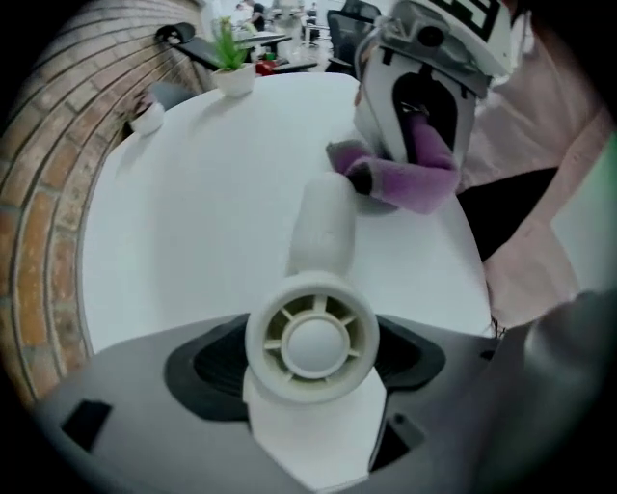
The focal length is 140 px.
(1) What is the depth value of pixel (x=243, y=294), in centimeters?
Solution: 10.6 centimeters
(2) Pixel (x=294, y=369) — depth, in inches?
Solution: 2.6 inches
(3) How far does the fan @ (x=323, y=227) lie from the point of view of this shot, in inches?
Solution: 4.3 inches
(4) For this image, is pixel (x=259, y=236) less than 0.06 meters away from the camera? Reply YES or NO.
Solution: NO
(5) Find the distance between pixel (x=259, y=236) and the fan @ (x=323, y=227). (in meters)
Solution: 0.053 meters
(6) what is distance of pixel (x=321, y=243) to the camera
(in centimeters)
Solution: 10.7 centimeters
